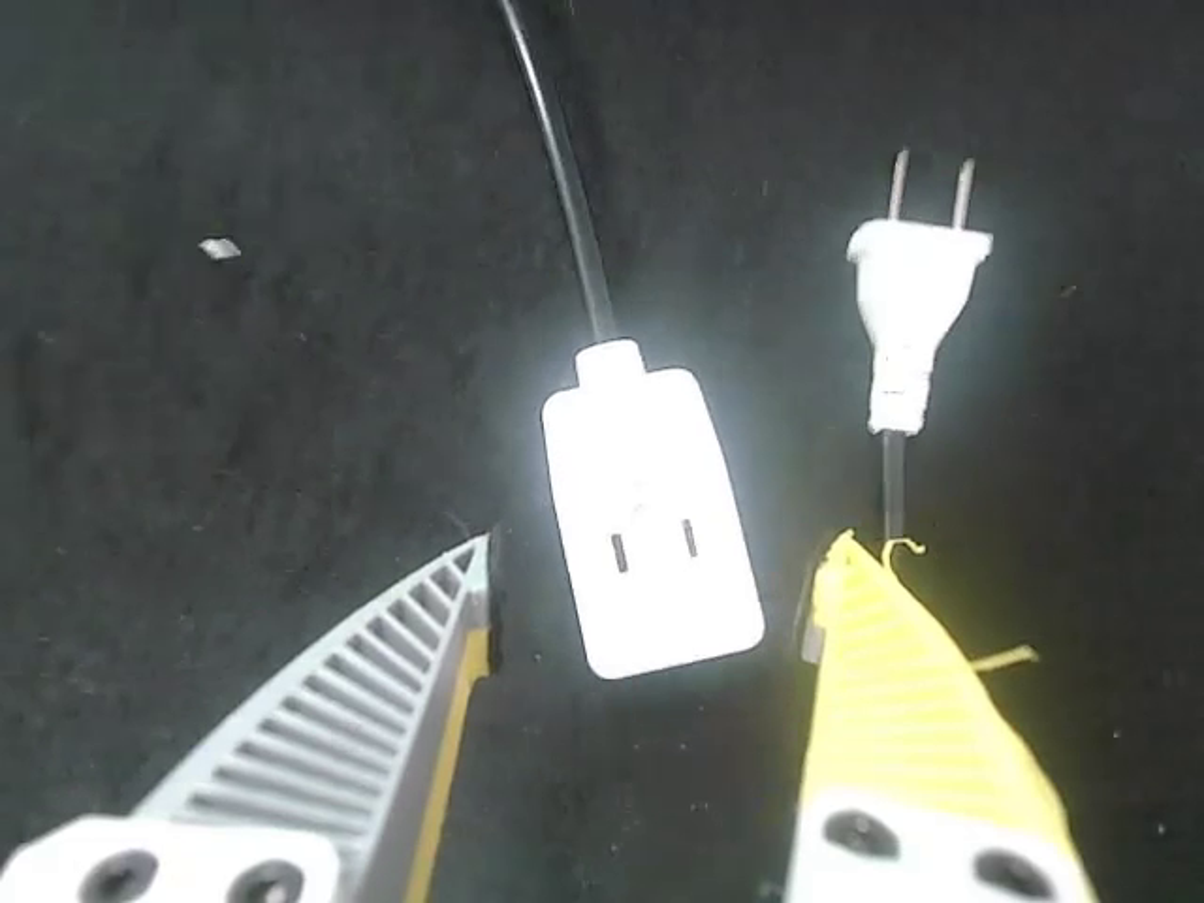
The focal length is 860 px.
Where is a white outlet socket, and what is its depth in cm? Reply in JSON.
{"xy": [649, 535], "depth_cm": 13.8}
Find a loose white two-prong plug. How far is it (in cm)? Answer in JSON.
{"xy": [917, 303], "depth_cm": 16.2}
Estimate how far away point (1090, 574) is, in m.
0.156
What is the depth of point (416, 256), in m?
0.172
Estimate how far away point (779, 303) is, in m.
0.168
